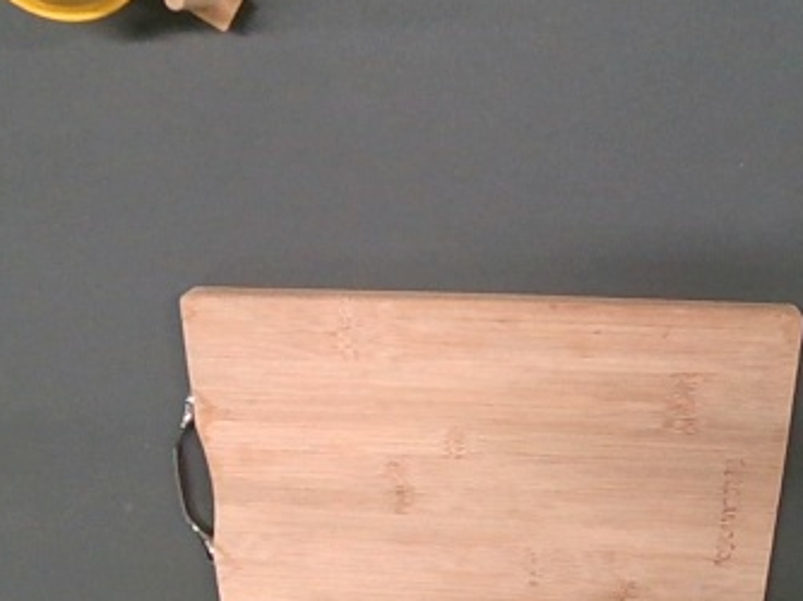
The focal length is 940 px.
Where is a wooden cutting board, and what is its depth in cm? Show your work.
Location: (465, 482)
Edge pixels: (212, 471), (776, 496)
Size in pixels = √((776 − 212)² + (496 − 471)²) = 565 px
Real size ≈ 32.3 cm
Depth = focal length × real size ÷ size in pixels = 940 × 32.3 ÷ 565 = 53.7 cm
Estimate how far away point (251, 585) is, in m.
0.578
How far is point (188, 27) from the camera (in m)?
0.462
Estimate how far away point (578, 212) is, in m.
0.479
